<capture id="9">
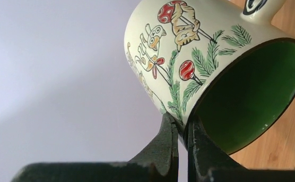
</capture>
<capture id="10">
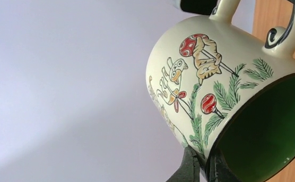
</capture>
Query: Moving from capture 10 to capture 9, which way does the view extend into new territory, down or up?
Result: Down
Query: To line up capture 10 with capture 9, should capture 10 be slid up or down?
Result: Up
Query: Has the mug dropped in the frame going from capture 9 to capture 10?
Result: Yes
